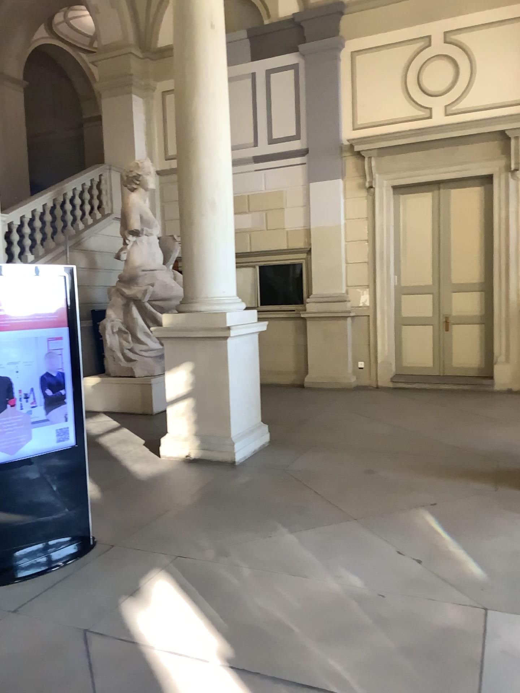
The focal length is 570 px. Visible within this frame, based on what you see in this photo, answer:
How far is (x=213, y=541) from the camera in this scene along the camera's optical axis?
3678 millimetres

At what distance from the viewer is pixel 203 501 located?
14.5 ft

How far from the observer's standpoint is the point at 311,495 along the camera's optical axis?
4.49 metres

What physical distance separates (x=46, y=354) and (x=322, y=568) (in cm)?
210

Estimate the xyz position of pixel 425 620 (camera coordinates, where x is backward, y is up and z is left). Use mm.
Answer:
(-2721, -1331, -788)

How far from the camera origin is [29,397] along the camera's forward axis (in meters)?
3.54

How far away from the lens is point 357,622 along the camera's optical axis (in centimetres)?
272

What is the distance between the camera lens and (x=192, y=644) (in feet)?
8.55

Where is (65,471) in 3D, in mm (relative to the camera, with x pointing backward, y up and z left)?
(-3588, -826, 1210)

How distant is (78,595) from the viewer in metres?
3.06

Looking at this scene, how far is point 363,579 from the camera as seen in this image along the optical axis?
3.12 m

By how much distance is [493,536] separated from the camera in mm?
3625

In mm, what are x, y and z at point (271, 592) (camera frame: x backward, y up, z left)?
(-3021, -1336, -63)

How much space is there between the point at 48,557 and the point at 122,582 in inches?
19.6

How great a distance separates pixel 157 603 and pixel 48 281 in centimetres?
197
